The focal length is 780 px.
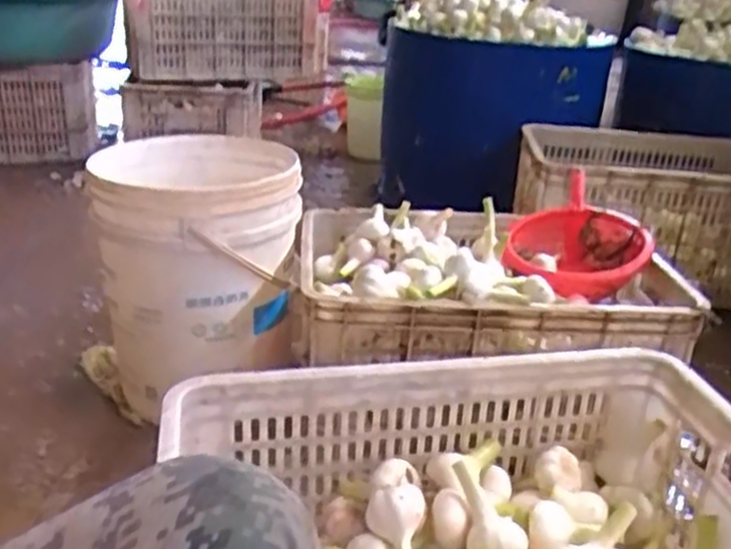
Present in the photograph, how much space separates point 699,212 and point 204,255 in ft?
3.761

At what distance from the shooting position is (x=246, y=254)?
107.2 centimetres

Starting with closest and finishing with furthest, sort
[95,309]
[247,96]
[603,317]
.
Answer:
[603,317]
[95,309]
[247,96]

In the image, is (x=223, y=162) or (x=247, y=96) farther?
(x=247, y=96)

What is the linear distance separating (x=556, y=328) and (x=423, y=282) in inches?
7.25

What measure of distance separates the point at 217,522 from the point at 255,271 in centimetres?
76.0

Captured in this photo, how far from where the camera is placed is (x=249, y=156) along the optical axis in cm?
125.3

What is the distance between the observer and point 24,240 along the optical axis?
2.029 meters

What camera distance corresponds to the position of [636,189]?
5.486 ft

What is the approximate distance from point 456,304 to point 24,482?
0.626 meters

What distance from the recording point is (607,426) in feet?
2.803

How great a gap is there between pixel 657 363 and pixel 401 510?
0.311 meters

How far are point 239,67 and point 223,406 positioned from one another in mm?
1857

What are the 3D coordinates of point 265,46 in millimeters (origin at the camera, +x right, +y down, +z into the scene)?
(-307, -701, 2395)

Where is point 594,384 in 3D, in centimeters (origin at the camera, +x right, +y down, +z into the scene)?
(24.9, 11.9, 84.6)

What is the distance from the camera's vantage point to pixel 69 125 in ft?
7.985

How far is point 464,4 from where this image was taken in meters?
2.086

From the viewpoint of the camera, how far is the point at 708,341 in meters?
1.679

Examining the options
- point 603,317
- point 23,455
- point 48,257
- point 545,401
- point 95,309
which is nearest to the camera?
point 545,401

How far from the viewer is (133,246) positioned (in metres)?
1.062

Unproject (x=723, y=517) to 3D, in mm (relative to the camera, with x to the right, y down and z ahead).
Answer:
(335, 227, 728)

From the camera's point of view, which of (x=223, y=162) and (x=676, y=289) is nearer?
(x=676, y=289)

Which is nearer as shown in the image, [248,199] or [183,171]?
[248,199]
